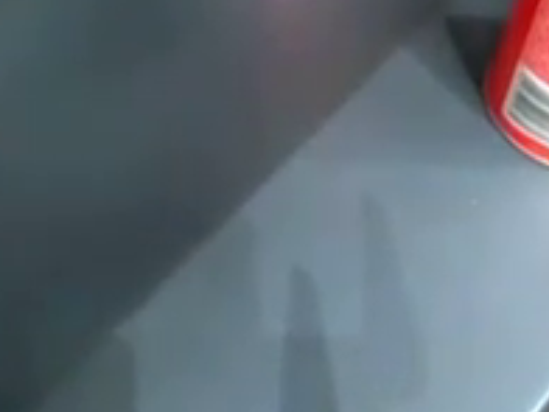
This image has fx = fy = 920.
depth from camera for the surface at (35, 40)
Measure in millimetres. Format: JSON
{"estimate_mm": 373}
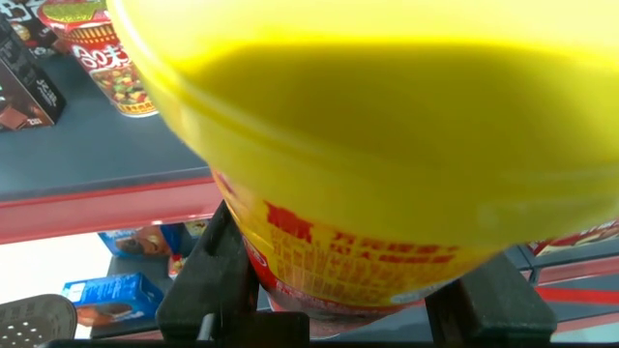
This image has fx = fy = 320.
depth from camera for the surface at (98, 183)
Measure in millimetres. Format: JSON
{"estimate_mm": 269}
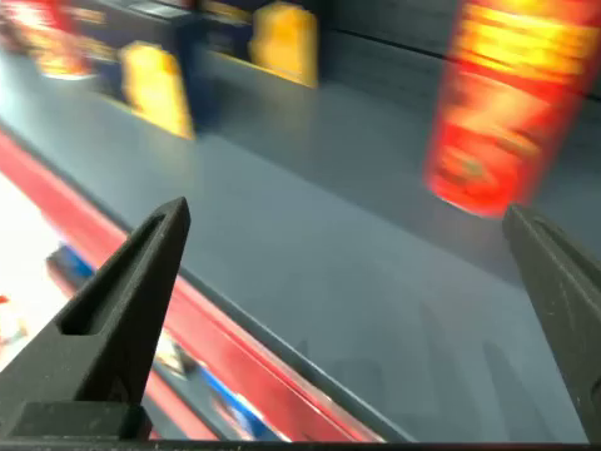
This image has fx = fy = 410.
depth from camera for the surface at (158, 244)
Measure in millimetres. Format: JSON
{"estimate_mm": 101}
